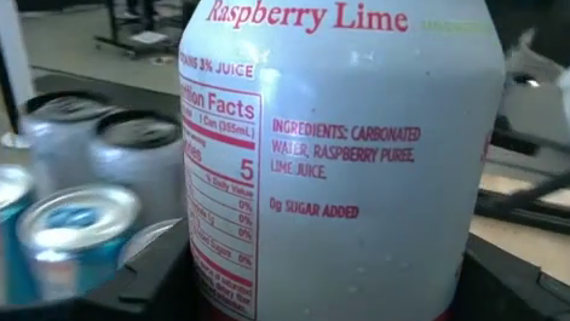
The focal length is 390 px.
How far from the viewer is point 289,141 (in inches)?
2.45

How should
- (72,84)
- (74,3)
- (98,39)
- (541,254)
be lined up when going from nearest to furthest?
(541,254), (72,84), (98,39), (74,3)

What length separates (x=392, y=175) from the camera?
6.2 cm

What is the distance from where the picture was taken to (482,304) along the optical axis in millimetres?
78

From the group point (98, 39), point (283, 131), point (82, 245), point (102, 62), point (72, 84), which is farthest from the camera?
point (98, 39)

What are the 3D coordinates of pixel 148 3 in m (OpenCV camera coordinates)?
(-1.552, -1.787, 4.522)

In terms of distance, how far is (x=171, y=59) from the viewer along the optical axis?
4137 millimetres

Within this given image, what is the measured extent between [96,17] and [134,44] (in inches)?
61.34

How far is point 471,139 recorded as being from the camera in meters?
0.07

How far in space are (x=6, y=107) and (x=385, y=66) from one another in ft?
9.31

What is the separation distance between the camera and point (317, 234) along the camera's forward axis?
66 millimetres

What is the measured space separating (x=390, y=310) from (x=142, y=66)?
4.19m

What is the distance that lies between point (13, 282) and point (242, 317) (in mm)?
198

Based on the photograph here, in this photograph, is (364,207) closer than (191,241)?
Yes

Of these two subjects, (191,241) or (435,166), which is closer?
(435,166)

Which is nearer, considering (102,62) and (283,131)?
(283,131)

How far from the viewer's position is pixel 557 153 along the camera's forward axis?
0.94 m

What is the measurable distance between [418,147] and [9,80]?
2749 mm

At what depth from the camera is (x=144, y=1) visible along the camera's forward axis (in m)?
4.49

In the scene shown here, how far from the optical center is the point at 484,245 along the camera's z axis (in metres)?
0.09

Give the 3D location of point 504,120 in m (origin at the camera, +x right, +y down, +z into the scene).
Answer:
(0.558, -0.102, 0.985)

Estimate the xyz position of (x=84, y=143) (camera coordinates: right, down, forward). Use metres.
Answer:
(-0.125, -0.010, 0.246)

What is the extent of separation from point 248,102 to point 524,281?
59mm
